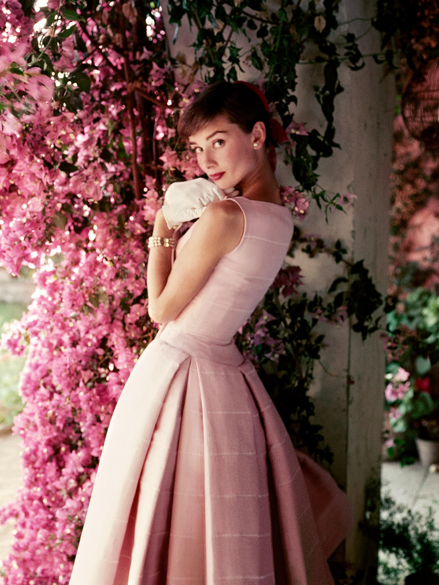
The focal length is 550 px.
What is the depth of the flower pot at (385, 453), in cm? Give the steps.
Opposite edges: (383, 443), (386, 461)
Physical size ~ 12.9 cm
Size in the image = sqrt((386 - 383)**2 + (461 - 443)**2) = 18 px
Depth = focal length * physical size / size in the image = 550 * 12.9 / 18 = 394.2 cm
